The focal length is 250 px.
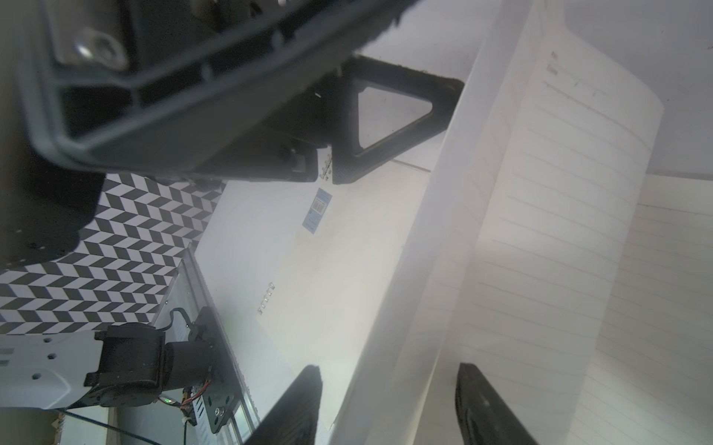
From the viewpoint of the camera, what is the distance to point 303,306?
0.311m

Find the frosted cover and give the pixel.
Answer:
(435, 251)

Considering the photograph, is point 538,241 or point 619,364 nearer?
point 538,241

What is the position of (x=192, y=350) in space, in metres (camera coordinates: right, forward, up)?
(-0.263, 0.388, -0.180)

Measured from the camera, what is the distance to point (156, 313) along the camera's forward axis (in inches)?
24.60

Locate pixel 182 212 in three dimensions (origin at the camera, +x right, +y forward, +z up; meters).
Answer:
(-0.397, 0.554, 0.029)

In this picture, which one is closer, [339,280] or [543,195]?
[543,195]

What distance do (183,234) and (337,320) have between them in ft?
1.626

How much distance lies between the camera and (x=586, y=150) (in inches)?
4.27

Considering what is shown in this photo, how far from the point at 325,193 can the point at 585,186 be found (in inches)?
10.50

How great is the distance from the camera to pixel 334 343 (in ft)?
0.883

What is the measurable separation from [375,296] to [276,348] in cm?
16.2

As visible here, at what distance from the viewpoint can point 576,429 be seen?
5.93 inches

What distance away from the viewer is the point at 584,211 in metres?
0.110

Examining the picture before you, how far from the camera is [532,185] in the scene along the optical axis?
102mm

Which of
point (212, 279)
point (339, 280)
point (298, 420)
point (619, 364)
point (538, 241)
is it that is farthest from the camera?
point (212, 279)

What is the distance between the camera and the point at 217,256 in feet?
1.580

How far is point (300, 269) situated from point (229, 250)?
211 mm
